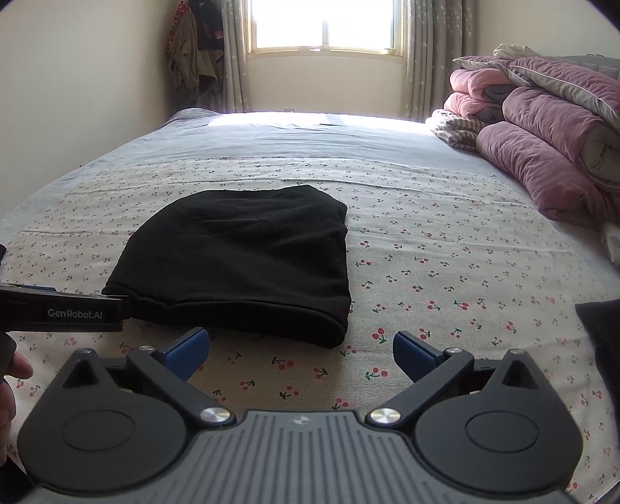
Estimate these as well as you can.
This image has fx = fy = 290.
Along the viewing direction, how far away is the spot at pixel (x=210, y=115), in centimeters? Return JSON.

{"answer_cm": 150.3}

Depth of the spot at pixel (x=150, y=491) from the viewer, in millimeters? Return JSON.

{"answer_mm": 33}

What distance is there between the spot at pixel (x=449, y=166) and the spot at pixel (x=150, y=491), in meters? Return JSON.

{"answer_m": 0.899}

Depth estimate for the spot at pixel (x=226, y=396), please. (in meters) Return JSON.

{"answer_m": 0.223}

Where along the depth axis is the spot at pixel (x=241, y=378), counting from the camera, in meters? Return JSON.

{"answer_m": 0.238}

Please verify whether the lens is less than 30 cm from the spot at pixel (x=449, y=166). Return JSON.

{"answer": false}

